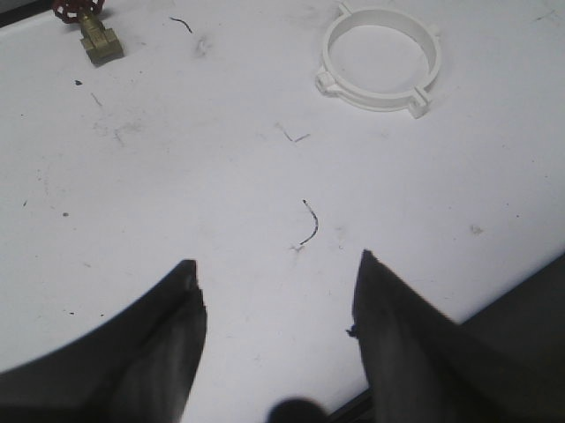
- camera to the point at (169, 359) distance pls
- around 3in
- The point at (57, 226) is how far from the point at (288, 394)?
- around 9in
- Tell me if the point at (530, 160) is beyond 9in from the camera. Answer yes or no.
- yes
- What is the depth value of the point at (290, 278)?
- around 14in
- Tell me which of the point at (288, 394) and the point at (94, 126) is more distant from the lens.
- the point at (94, 126)
- dist the point at (169, 359) to the point at (60, 27)?
- around 19in
